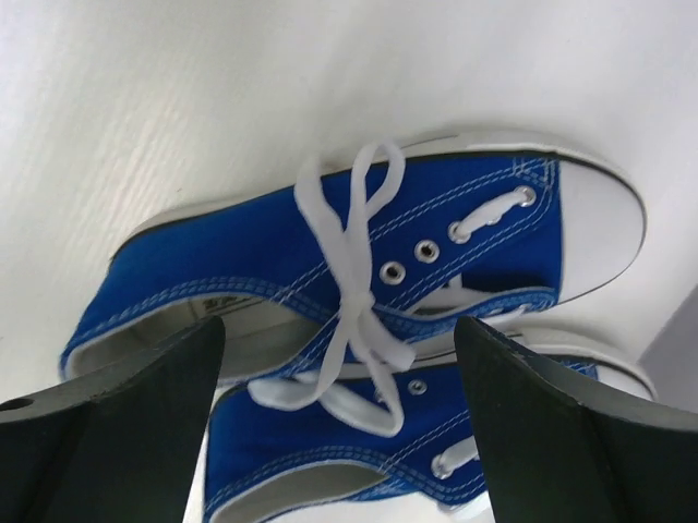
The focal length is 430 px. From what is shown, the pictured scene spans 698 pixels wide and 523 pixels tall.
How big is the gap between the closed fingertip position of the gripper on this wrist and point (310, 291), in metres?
0.016

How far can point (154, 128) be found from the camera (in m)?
0.184

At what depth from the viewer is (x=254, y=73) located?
0.602 ft

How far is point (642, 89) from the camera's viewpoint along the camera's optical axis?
0.217 meters

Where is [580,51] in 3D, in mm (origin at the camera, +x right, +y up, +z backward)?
(113, 104, -205)

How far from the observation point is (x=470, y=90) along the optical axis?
202 mm

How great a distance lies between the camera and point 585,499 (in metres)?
0.070

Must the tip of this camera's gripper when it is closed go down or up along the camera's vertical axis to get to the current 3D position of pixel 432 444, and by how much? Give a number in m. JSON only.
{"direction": "down", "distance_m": 0.056}

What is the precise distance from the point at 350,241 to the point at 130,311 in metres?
0.078

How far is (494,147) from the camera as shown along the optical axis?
0.606ft

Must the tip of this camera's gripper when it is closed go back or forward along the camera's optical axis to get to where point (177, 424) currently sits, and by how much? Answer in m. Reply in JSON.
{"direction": "back", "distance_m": 0.044}

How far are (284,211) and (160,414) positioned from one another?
8.9cm

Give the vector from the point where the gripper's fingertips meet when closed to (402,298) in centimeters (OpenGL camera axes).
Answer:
(2.4, 0.8, -1.4)

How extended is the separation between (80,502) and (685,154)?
301 mm

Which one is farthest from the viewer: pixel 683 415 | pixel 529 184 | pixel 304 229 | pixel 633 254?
pixel 633 254

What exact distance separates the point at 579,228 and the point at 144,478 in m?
0.189

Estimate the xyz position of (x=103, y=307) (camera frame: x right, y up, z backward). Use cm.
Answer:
(-8.4, -1.5, -14.4)

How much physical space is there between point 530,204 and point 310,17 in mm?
123

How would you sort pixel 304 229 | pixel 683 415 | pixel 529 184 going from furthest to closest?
pixel 529 184, pixel 304 229, pixel 683 415

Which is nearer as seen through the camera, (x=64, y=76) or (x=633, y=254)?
(x=64, y=76)

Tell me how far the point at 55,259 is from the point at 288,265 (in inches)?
4.73

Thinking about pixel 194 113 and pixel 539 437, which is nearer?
pixel 539 437

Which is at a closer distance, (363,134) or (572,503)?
(572,503)

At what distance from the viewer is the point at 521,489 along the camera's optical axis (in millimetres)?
93

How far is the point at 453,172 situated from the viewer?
176mm

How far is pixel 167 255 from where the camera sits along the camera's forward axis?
0.518ft

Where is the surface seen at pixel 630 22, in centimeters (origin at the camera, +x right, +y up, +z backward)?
(13.7, 11.8, -20.5)
